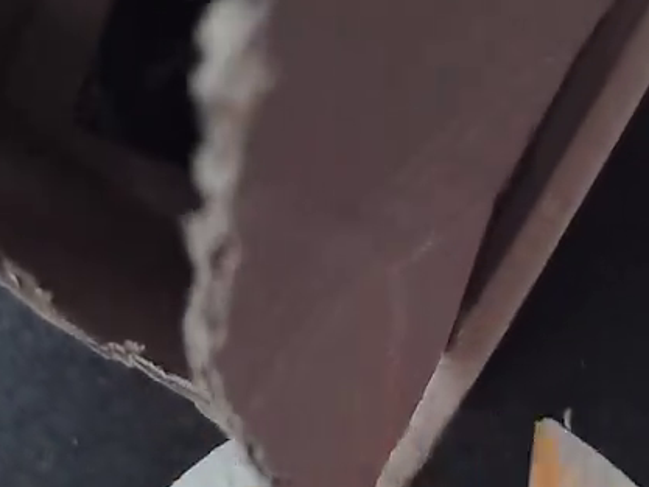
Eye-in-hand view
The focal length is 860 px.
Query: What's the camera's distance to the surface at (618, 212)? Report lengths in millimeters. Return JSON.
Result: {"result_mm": 195}
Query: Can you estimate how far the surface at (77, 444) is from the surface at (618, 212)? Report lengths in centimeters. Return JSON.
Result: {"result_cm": 17}
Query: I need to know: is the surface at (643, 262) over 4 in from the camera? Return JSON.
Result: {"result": true}
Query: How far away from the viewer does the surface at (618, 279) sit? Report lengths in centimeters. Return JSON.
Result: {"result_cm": 20}
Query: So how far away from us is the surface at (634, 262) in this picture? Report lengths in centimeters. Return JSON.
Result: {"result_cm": 19}
